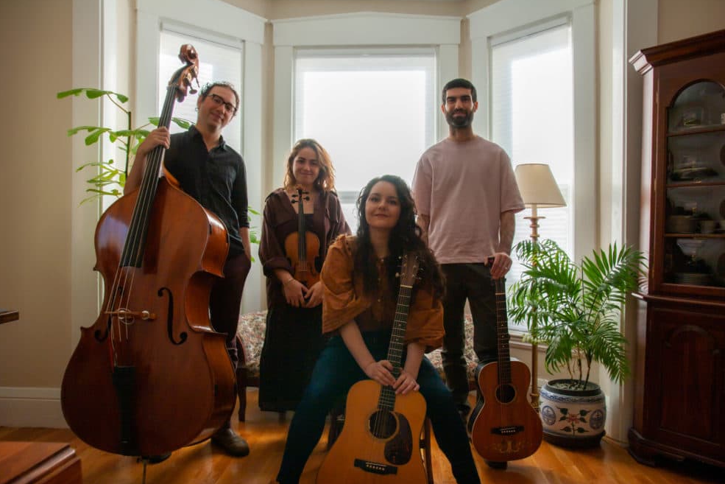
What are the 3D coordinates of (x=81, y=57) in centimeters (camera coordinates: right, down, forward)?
(-144, -94, 272)

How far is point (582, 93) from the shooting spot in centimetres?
308

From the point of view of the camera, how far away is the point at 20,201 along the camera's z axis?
2759mm

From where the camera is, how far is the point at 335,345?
1.96m

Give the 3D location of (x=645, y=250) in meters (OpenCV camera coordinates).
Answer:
(1.28, 0.04, 2.41)

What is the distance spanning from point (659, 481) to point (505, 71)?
8.27 feet

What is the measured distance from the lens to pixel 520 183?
289cm

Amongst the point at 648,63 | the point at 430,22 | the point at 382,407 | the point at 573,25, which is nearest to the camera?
the point at 382,407

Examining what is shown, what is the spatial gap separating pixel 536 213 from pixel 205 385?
2.22 meters

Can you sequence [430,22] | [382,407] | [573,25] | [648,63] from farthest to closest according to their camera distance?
1. [430,22]
2. [573,25]
3. [648,63]
4. [382,407]

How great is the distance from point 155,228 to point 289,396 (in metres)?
0.99

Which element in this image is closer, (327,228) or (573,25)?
(327,228)

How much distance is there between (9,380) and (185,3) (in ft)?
7.97

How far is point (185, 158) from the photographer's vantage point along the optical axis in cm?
216

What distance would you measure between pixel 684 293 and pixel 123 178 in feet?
8.61

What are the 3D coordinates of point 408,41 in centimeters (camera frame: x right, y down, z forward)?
(32, -139, 370)

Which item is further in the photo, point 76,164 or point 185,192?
point 76,164

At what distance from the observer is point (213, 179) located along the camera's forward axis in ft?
7.22

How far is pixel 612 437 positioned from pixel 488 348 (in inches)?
34.7

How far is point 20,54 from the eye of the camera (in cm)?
276

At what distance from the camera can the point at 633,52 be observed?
2.52 metres

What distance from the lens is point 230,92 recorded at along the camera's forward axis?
223 centimetres

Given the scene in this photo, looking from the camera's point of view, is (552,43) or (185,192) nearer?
(185,192)
